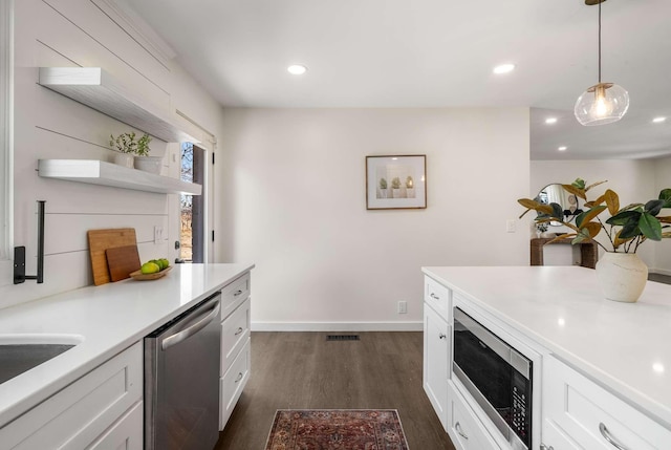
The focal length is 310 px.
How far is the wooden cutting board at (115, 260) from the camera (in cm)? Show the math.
Edges: (113, 228), (113, 282)
Real size ≈ 28.4 cm
Apparent size = 282 − 228 = 54 px
Distance from the camera = focal length × real size / apparent size = 310 × 28.4 / 54 = 163.0 cm
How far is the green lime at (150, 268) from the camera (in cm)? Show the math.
Edges: (139, 269), (160, 266)
Real size ≈ 11.3 cm
Apparent size = √((160 − 139)² + (269 − 266)²) = 21 px
Distance from the camera = focal length × real size / apparent size = 310 × 11.3 / 21 = 166.8 cm
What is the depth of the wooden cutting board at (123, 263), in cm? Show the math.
Edges: (120, 246), (125, 279)
Real size ≈ 18.6 cm
Apparent size = √((125 − 120)² + (279 − 246)²) = 33 px
Distance from the camera = focal length × real size / apparent size = 310 × 18.6 / 33 = 174.7 cm
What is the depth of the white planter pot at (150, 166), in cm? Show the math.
Edges: (134, 163), (162, 165)
Real size ≈ 16.1 cm
Apparent size = √((162 − 134)² + (165 − 163)²) = 28 px
Distance from the camera = focal length × real size / apparent size = 310 × 16.1 / 28 = 178.2 cm
